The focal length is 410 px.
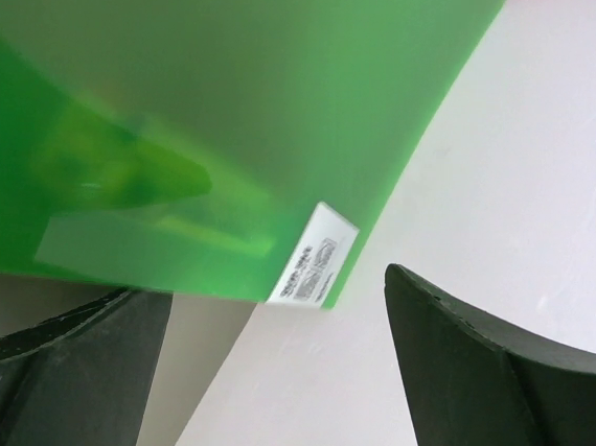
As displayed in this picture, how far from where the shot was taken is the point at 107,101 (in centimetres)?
9.5

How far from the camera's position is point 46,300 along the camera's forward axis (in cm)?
11.5

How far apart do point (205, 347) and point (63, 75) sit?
5.93 inches

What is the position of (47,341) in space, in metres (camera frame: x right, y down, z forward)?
(-0.049, 0.023, 0.078)

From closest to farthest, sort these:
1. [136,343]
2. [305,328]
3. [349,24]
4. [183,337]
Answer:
1. [136,343]
2. [349,24]
3. [183,337]
4. [305,328]

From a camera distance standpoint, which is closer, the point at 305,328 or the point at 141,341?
the point at 141,341

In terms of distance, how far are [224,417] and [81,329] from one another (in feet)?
0.718

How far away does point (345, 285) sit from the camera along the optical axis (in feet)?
0.878

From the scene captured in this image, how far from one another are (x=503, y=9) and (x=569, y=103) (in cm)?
7.8

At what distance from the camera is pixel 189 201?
0.423 feet

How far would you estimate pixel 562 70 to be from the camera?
24.7cm

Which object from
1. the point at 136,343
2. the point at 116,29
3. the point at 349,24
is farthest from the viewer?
the point at 349,24

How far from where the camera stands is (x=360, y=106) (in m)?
0.186

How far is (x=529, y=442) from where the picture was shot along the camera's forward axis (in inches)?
2.60

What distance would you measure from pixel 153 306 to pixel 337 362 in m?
0.160

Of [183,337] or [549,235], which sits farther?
[549,235]

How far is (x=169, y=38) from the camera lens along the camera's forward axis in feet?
0.327

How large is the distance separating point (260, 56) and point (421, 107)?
0.150 m

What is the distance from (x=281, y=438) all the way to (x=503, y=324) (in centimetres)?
21.3

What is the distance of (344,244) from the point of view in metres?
0.239

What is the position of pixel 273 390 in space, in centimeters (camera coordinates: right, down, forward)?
(-1.6, 11.1, 27.1)

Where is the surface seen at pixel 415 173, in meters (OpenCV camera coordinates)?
(0.076, -0.032, 0.267)

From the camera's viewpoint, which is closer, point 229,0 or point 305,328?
point 229,0
